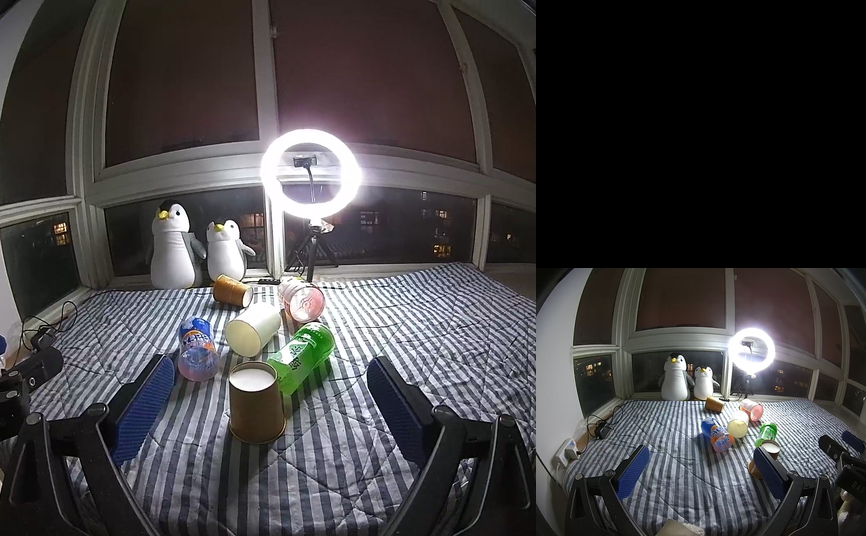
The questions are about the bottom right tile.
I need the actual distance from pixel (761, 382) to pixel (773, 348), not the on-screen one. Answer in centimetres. 34.3
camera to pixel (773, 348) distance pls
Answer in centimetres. 57.1
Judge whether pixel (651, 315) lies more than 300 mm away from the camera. Yes
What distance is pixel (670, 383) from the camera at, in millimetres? 714
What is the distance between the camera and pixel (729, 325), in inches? 26.2
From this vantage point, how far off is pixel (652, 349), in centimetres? 71.6
